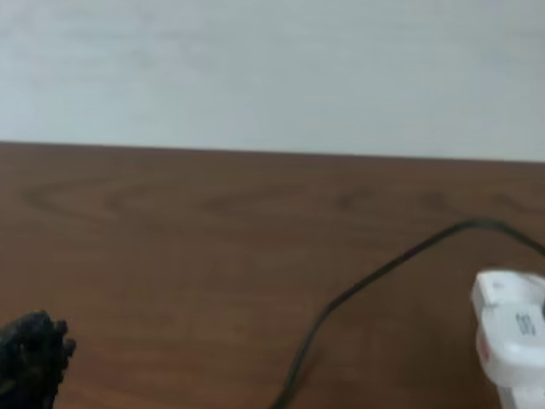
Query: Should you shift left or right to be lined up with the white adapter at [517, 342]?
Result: right
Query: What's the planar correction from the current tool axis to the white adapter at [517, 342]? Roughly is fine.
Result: right by 14 centimeters and down by 16 centimeters
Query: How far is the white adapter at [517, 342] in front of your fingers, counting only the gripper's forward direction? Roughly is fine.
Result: 17 centimeters
